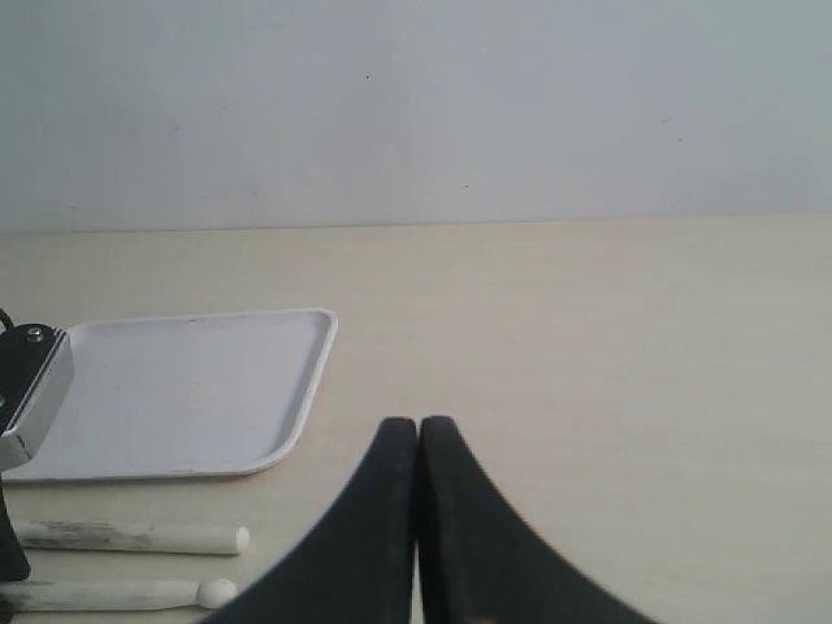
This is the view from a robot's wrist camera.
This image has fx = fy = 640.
Give me the side offset to the white tray at [182, 389], measured from the fingertips. Answer: Probably 6.8 inches left.
how far forward must the claw go to be level with the white tray at [182, 389] Answer: 12.9 inches.
